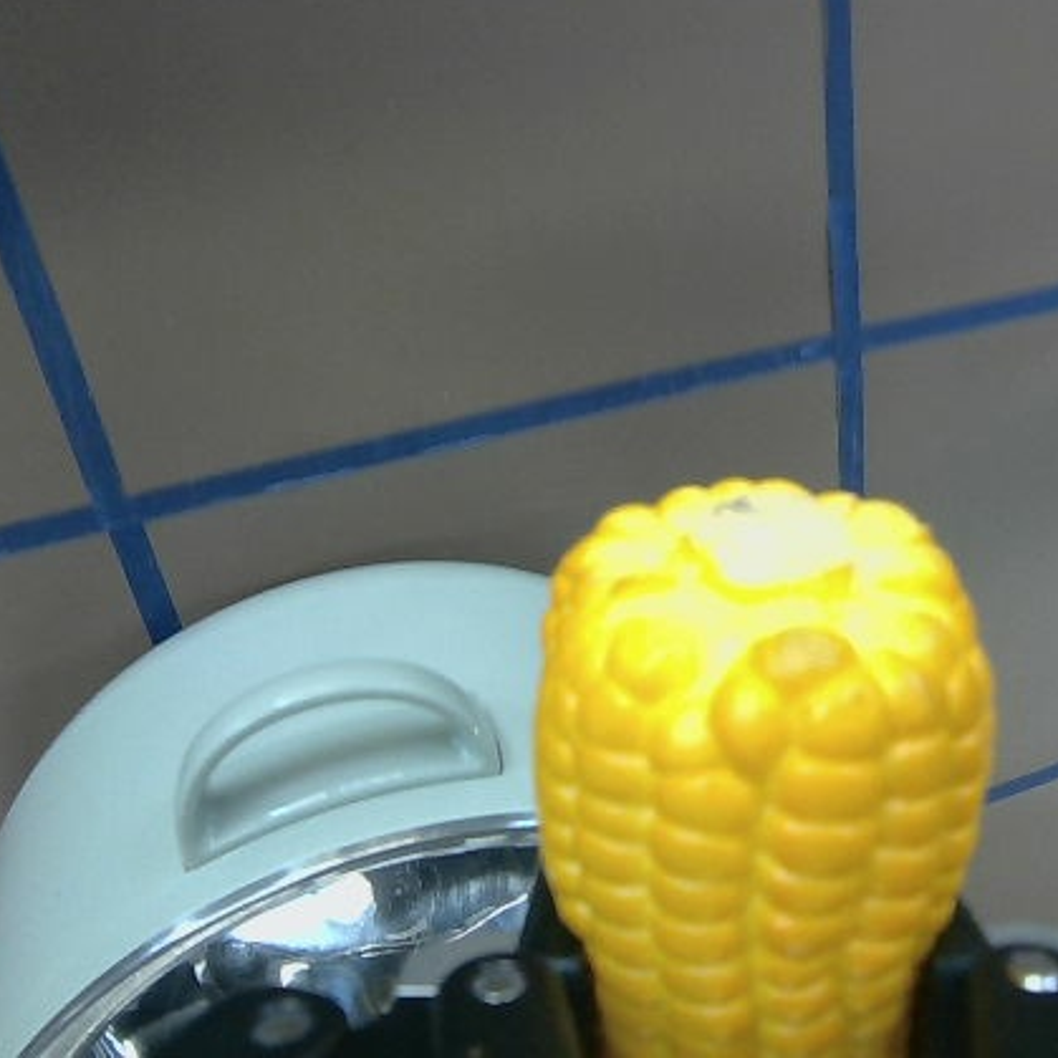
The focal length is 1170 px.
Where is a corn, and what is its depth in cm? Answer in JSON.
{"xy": [768, 723], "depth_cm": 10.2}
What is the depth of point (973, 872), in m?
0.54
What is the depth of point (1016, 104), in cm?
38.0
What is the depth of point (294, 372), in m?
0.34
